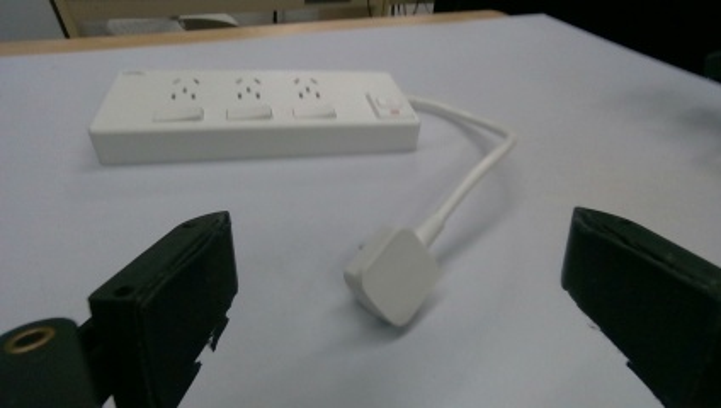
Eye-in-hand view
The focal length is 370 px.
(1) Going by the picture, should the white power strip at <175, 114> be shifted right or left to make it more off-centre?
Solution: left
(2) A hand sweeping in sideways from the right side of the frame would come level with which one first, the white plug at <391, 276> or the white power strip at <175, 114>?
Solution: the white plug
